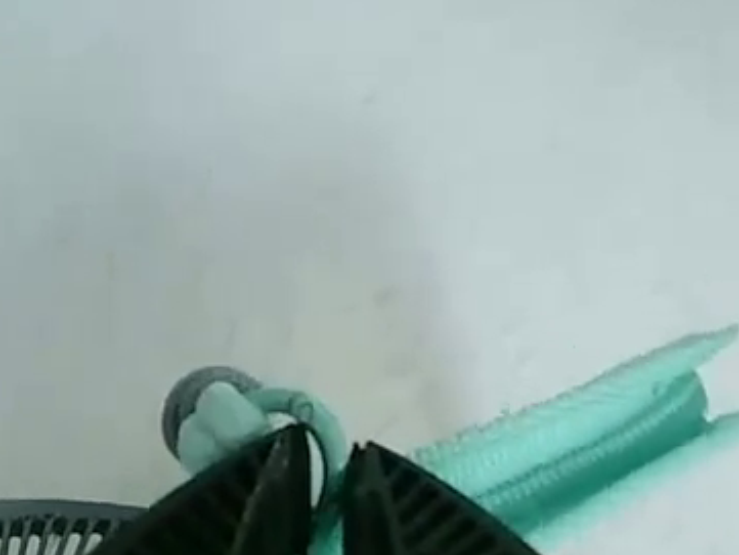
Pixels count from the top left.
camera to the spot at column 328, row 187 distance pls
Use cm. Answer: 36 cm
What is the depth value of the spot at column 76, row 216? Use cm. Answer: 35 cm
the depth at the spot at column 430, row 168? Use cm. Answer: 37 cm
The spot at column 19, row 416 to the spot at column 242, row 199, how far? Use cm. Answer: 11 cm
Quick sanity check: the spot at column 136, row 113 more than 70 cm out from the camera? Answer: no
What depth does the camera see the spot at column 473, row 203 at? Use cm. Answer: 36 cm
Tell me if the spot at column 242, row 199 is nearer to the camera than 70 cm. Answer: yes
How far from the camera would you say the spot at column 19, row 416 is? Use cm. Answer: 32 cm
